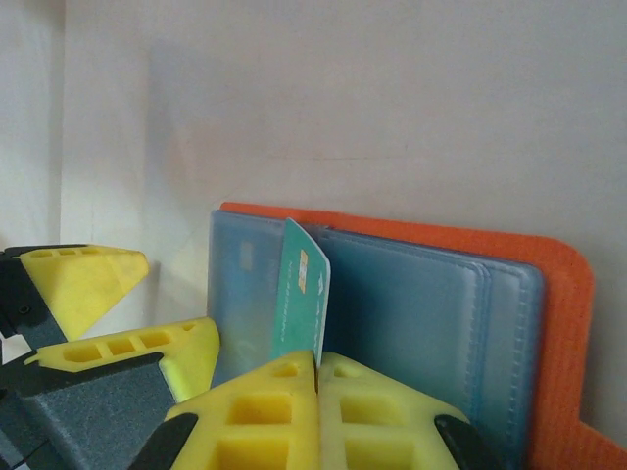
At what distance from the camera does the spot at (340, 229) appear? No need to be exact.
About 12 centimetres
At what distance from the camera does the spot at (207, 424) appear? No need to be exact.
About 6 centimetres
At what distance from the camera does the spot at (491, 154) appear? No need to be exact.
About 9 centimetres
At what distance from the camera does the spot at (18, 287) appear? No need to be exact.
About 20 centimetres
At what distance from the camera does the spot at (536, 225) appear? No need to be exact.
About 8 centimetres
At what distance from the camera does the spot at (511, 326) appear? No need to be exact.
About 7 centimetres
